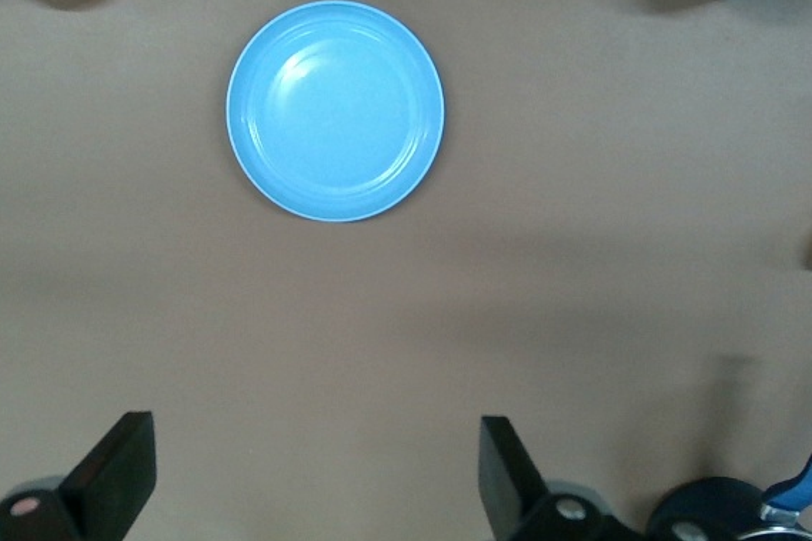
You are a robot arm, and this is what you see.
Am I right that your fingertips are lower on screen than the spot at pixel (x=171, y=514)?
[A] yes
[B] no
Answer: [B] no
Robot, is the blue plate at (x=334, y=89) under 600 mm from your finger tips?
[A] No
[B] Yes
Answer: [B] Yes
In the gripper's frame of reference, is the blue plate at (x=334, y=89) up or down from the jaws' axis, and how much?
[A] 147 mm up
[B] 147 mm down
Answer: [A] 147 mm up
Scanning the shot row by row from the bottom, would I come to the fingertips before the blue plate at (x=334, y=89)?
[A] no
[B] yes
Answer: [B] yes
